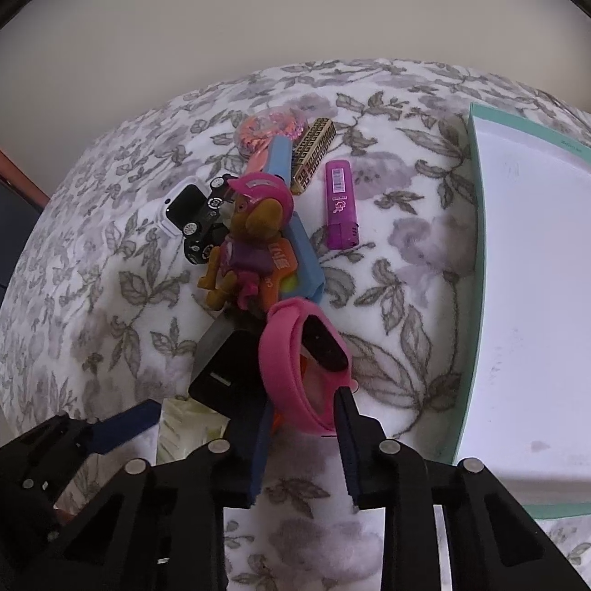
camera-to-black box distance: 11.7 cm
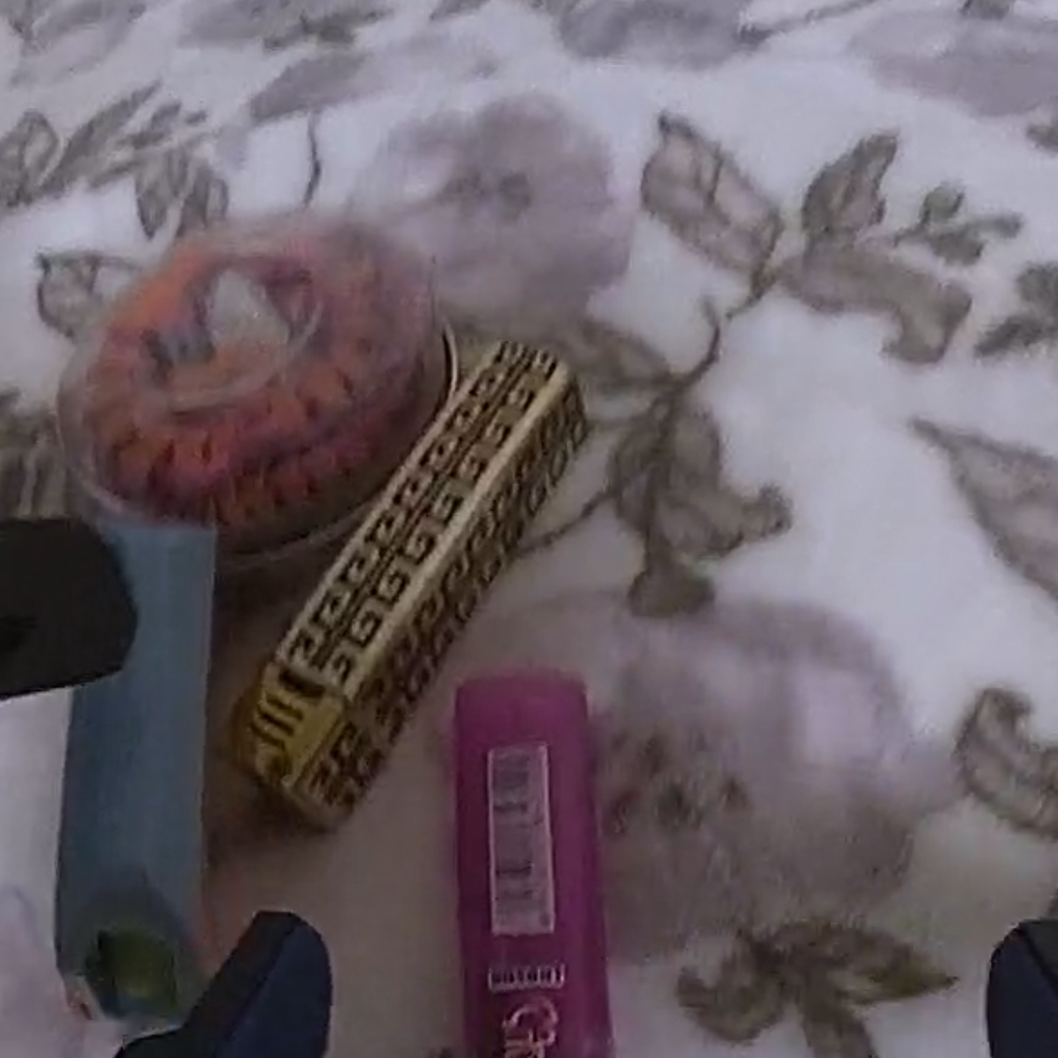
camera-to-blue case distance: 12.3 cm
